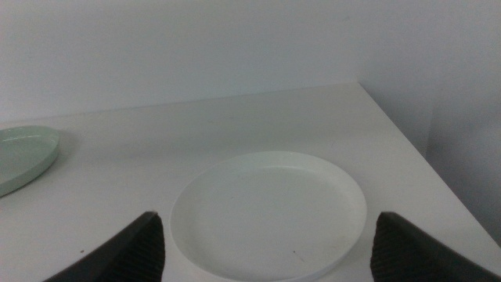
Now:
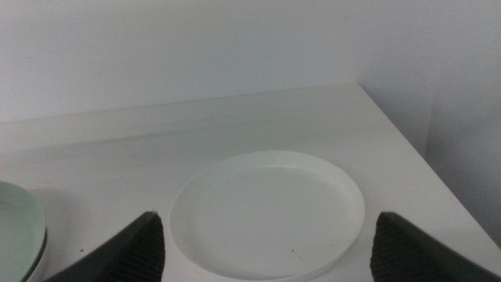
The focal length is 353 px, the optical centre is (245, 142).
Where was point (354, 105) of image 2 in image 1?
[355, 104]
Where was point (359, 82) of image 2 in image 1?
[360, 82]
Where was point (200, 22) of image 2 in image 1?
[201, 21]
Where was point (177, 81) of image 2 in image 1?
[177, 80]
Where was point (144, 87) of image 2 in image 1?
[144, 86]
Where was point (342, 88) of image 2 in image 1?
[343, 88]
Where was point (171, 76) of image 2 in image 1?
[171, 75]
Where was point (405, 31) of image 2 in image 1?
[406, 31]
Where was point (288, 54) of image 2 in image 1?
[289, 53]
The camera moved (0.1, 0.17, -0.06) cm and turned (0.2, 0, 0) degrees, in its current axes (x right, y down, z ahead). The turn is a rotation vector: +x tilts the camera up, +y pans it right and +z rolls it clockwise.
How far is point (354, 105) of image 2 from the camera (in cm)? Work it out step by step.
Match in image 1: (355, 104)
Lens distortion: small
Without the rotation = (355, 104) rotated by (-0.2, 0, 0) degrees = (355, 105)
Shift in x = 355 - 354 = 1 px, too small to triangulate
Estimated depth: about 56.4 cm
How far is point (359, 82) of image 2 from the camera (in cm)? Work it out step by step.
Match in image 1: (360, 82)
Lens distortion: small
Without the rotation = (360, 82) rotated by (-0.2, 0, 0) degrees = (360, 83)
Shift in x = 360 - 359 = 1 px, too small to triangulate
Estimated depth: about 64.0 cm
